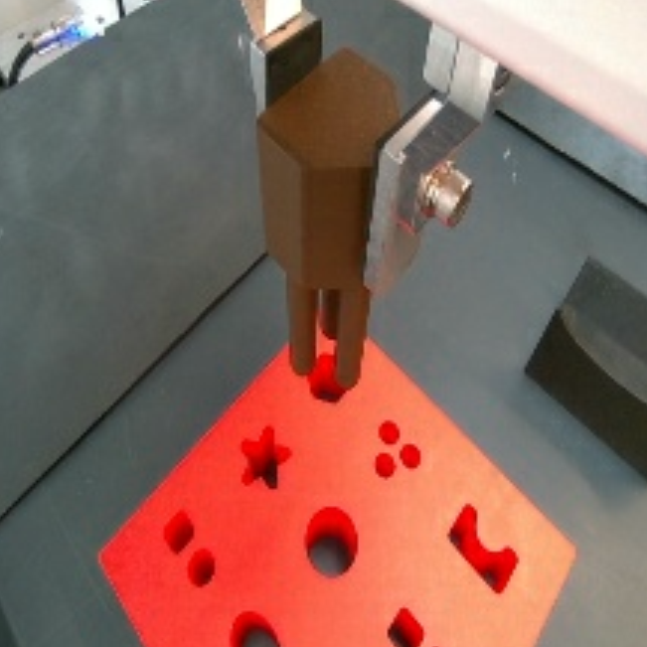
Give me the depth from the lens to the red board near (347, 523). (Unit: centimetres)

33.5 centimetres

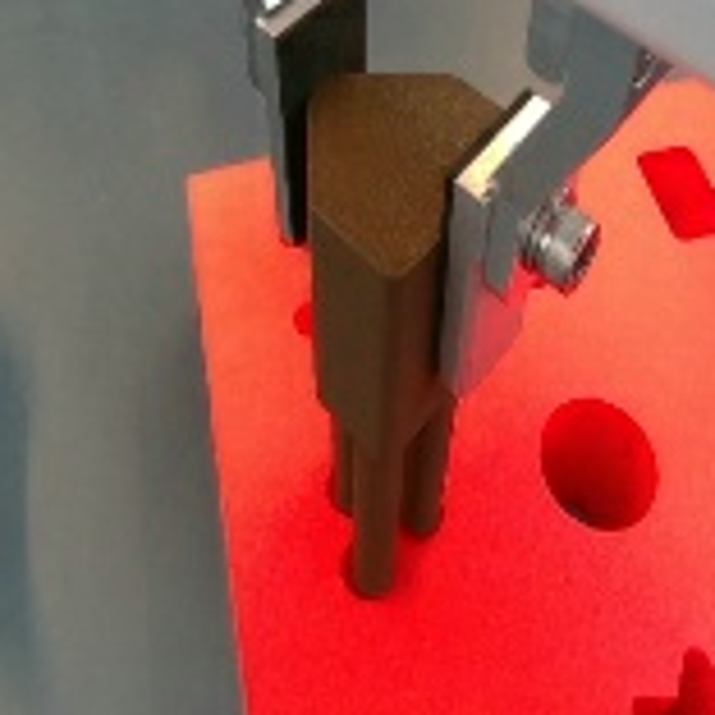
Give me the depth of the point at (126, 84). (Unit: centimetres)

37.3 centimetres

